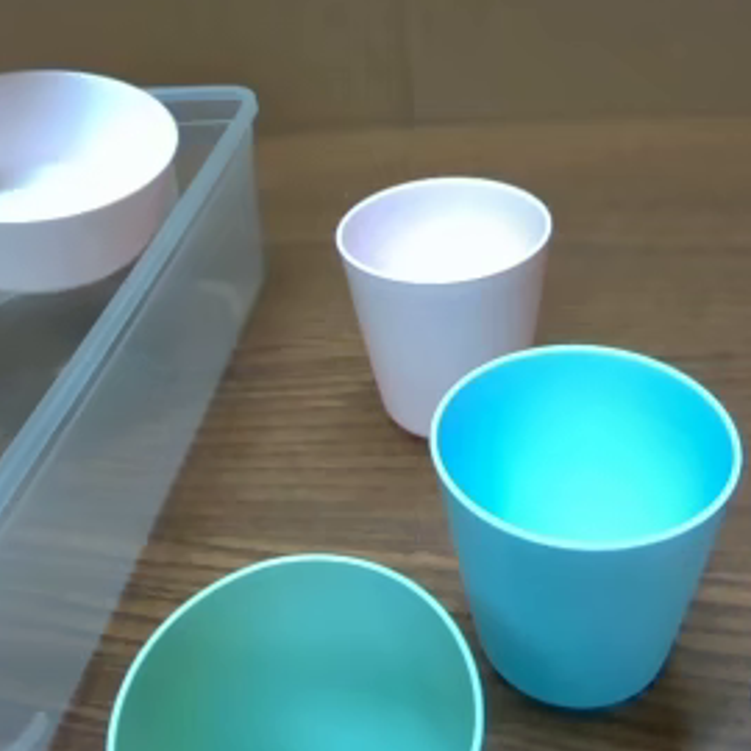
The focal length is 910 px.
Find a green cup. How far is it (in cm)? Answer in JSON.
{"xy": [299, 724], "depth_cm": 23.0}
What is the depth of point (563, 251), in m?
0.463
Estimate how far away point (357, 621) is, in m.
0.212
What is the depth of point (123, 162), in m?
0.418
